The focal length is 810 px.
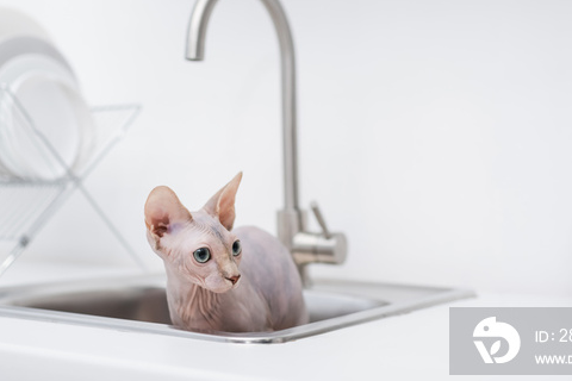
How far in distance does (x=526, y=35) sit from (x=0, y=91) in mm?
858

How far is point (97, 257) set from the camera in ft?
5.32

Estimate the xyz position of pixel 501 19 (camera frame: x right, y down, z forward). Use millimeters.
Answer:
(312, -248, 1181)

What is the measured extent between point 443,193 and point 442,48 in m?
0.22

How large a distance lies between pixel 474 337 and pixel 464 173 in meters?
0.46

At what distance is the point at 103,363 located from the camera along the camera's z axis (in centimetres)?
69

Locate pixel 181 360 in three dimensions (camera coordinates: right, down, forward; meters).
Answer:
(-0.09, 0.14, 0.69)

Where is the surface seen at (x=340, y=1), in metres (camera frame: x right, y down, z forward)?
(0.09, -0.31, 1.32)

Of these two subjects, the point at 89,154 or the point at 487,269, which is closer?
the point at 487,269

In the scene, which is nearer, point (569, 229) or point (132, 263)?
point (569, 229)

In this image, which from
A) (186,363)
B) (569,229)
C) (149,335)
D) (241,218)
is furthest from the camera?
(241,218)

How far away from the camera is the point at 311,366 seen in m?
0.67

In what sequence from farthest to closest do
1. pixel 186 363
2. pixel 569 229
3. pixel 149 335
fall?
pixel 569 229 > pixel 149 335 > pixel 186 363

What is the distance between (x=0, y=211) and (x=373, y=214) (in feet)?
2.94

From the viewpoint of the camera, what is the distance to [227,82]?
1.44 m

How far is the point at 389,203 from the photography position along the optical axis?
128cm

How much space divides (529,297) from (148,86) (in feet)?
2.65

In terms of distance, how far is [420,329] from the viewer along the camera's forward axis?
87cm

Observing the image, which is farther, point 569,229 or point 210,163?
point 210,163

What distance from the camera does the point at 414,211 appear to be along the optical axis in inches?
49.6

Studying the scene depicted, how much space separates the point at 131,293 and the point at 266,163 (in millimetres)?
321

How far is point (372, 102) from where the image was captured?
4.23 ft

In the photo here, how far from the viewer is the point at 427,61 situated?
1242 millimetres
